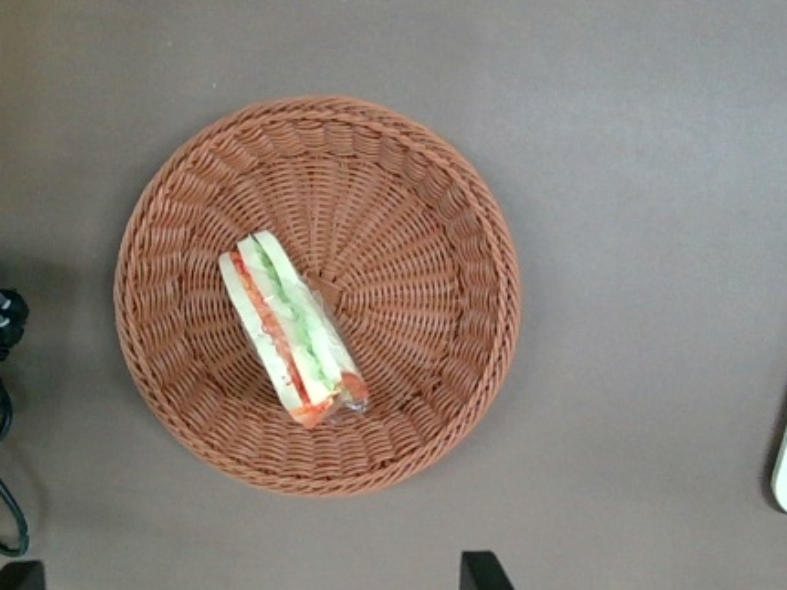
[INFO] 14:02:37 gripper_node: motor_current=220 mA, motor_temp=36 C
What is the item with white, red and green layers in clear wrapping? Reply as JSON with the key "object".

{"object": "sandwich"}

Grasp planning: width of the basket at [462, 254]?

about 293 mm

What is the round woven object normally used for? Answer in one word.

Holding

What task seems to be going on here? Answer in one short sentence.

The gripper seems to be placing a sandwich in a basket or picking it up from there.

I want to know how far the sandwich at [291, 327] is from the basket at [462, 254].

about 148 mm

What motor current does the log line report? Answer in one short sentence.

The log line reports a motor current of 220 mA.

